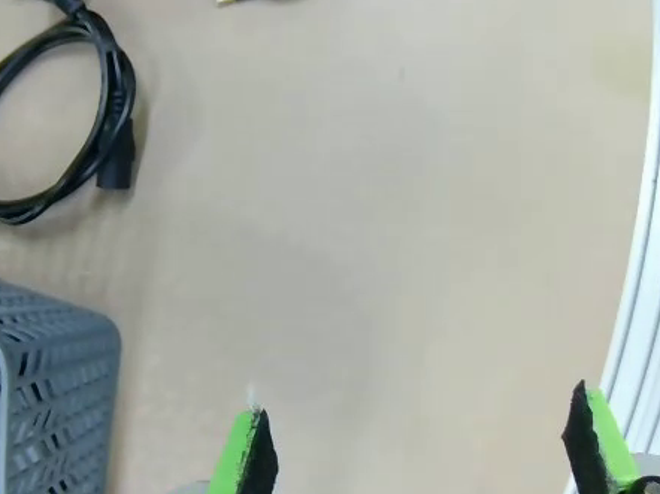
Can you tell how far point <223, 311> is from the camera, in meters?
Close to 0.325 m.

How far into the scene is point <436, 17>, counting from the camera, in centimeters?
Around 30.9 cm.

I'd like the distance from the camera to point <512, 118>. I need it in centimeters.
Looks like 30.4 cm.

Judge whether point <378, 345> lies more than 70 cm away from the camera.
No

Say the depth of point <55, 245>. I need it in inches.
It's about 13.4 in away.

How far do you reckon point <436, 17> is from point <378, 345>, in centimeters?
~20.2 cm

